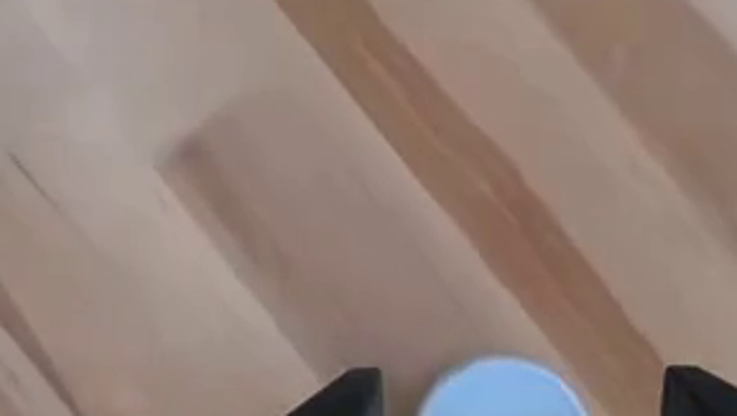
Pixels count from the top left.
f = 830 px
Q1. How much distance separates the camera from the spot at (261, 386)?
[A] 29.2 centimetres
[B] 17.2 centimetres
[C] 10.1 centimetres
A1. B

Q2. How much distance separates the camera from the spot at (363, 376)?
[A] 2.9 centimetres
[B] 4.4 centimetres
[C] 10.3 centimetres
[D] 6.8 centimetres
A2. C

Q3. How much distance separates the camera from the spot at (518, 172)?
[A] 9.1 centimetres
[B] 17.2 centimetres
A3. B

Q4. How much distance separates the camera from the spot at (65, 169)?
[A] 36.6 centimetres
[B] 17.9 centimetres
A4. B

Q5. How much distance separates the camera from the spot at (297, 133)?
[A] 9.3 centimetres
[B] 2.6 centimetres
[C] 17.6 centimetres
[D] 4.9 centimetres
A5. C

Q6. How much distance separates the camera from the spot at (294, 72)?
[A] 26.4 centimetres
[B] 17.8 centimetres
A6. B

